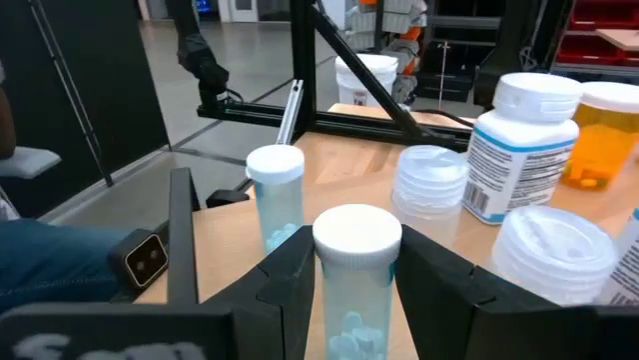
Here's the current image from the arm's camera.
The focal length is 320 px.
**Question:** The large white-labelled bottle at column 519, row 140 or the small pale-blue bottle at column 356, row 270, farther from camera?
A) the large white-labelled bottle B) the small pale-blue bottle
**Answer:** A

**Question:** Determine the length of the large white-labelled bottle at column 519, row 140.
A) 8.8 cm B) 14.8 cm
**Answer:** A

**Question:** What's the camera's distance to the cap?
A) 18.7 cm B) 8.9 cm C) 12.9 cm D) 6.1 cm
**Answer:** B

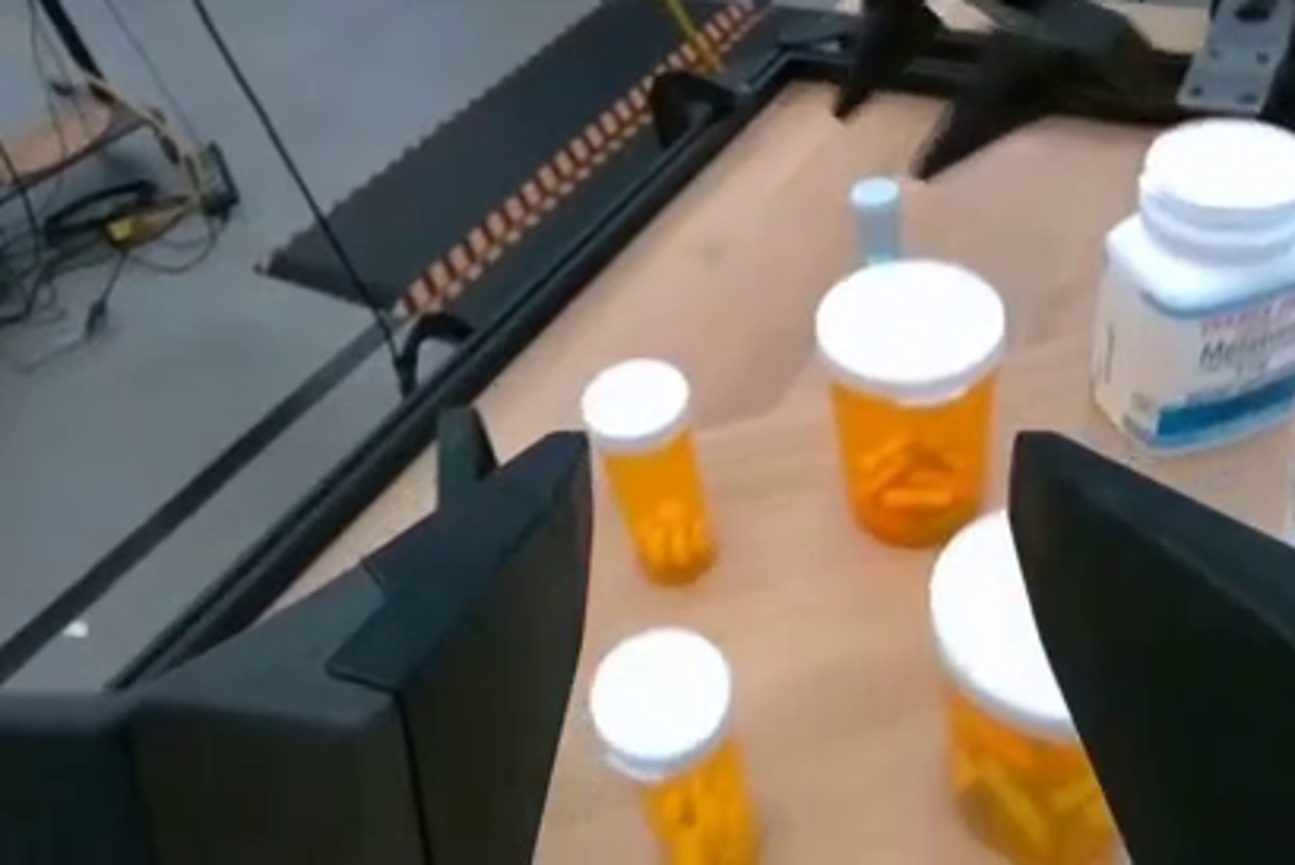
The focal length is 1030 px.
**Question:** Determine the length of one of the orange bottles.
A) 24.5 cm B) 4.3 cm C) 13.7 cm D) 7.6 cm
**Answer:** D

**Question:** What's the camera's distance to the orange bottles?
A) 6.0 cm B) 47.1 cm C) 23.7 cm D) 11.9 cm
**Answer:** C

